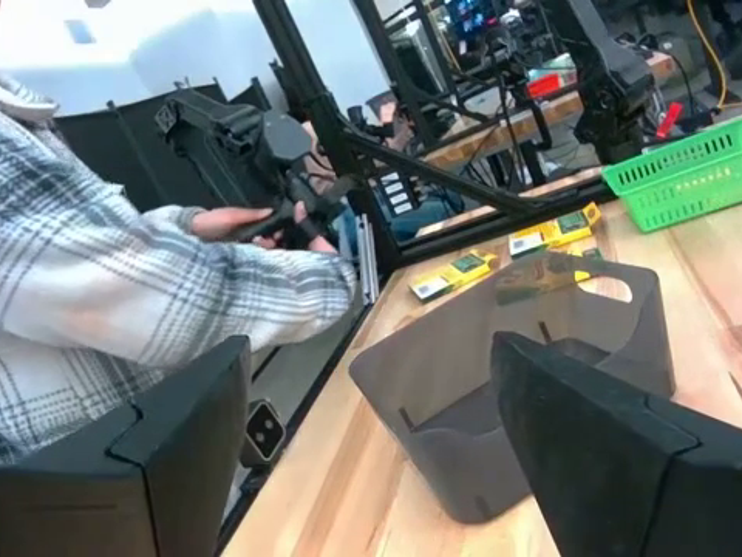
Quick check: fingertips to the plaid shirt near (x=44, y=263), along the approach axis, how far in centimeters?

24.6 cm

Is the plaid shirt near (x=44, y=263) left or right of the robot hand?

Left

